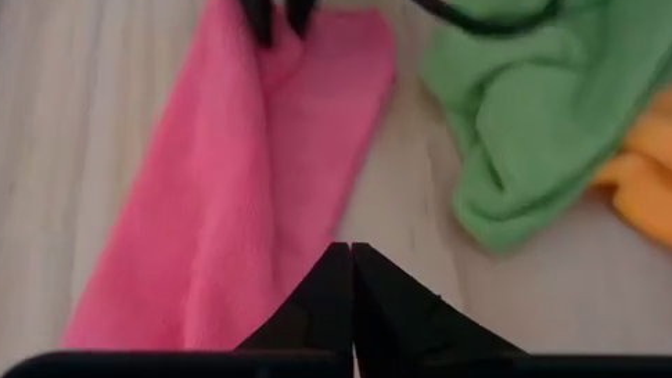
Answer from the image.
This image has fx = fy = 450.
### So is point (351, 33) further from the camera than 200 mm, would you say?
Yes.

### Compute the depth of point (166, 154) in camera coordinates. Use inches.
12.1 in.

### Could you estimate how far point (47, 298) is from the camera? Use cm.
29.8 cm.

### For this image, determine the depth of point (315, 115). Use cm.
30.3 cm.

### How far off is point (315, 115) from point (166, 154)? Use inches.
4.2 in.

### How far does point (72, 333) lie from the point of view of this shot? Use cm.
26.9 cm.

